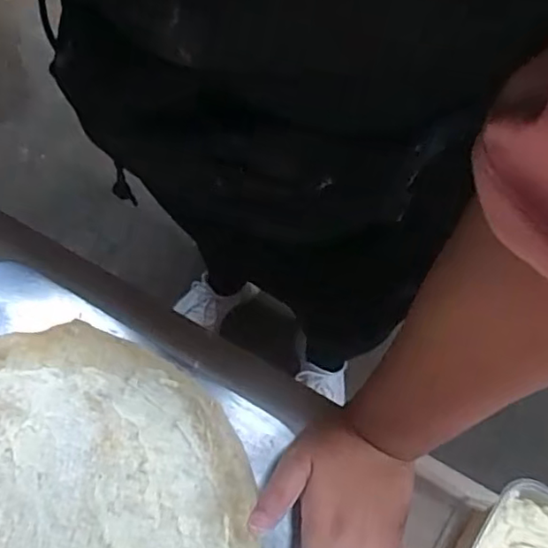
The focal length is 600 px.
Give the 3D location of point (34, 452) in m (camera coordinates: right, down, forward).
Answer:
(-0.164, 0.122, 0.381)

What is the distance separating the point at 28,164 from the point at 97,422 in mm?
1068

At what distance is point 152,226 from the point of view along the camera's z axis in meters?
1.346

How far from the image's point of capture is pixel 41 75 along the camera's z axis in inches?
53.51

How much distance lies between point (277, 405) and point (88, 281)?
0.178 m

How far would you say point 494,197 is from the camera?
0.787ft

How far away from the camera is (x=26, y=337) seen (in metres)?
0.411

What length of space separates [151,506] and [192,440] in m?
0.052

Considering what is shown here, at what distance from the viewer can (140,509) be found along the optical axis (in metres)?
0.380

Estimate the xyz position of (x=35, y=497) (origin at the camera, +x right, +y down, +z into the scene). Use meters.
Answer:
(-0.160, 0.149, 0.370)

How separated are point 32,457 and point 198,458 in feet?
0.372

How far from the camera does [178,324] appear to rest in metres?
0.468

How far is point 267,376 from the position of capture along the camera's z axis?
454 mm

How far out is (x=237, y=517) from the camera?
1.266ft

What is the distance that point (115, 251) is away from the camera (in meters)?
1.328

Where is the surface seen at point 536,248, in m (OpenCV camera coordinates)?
(0.091, -0.007, 0.227)
